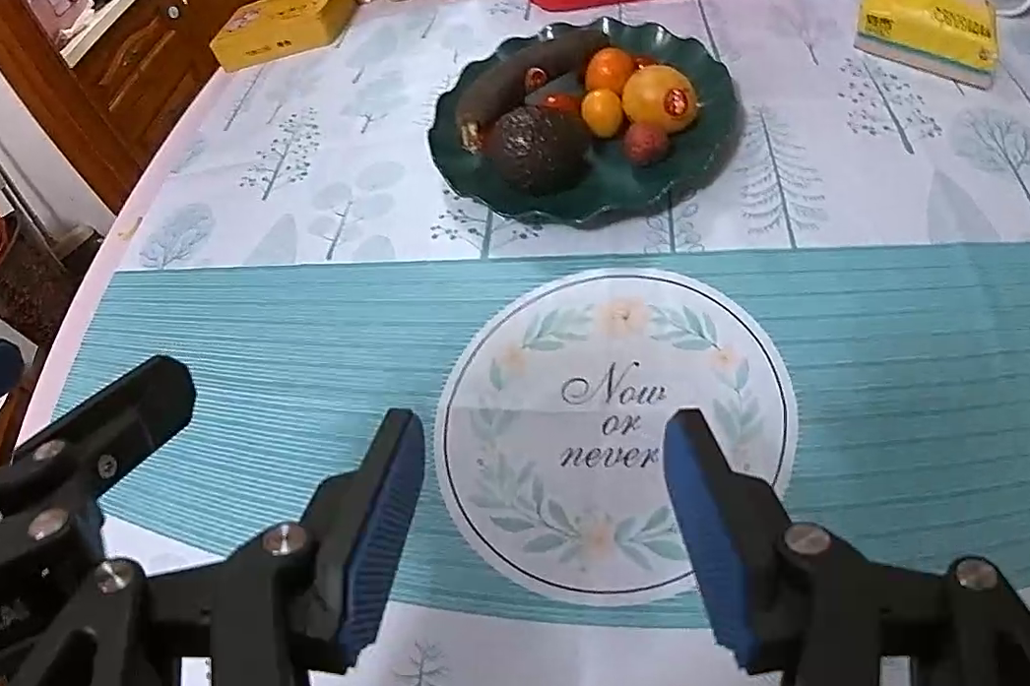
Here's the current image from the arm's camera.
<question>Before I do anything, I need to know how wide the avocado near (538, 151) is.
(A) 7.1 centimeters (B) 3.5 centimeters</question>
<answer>(A) 7.1 centimeters</answer>
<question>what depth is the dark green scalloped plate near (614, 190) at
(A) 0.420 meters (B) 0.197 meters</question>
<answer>(A) 0.420 meters</answer>
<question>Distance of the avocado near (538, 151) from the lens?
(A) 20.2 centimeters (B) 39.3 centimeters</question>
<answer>(B) 39.3 centimeters</answer>
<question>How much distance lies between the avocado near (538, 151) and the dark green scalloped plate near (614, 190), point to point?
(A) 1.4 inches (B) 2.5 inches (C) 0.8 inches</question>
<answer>(B) 2.5 inches</answer>
